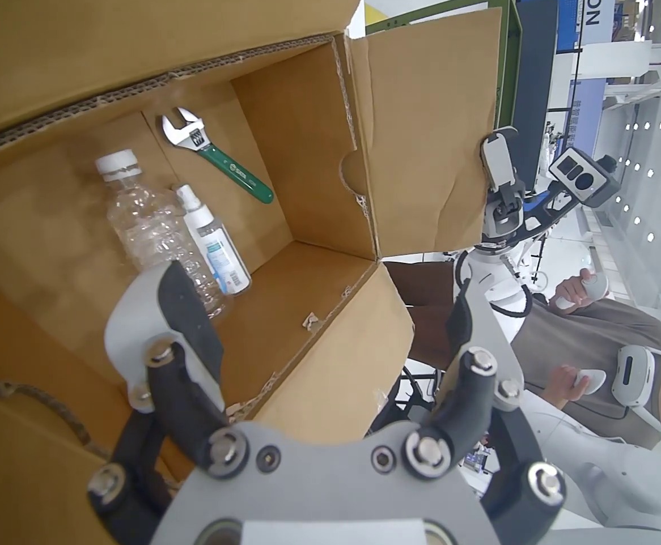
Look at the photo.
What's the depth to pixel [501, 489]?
6.4cm.

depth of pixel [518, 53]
89.1cm.

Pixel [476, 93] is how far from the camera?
22.0cm.

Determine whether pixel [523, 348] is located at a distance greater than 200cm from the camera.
No.

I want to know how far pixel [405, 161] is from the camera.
25.8cm.

